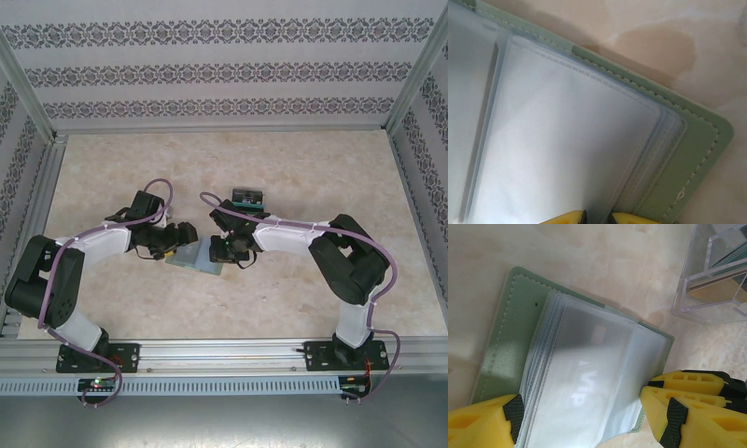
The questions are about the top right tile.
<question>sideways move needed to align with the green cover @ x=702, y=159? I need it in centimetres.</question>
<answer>3.3 centimetres to the right</answer>
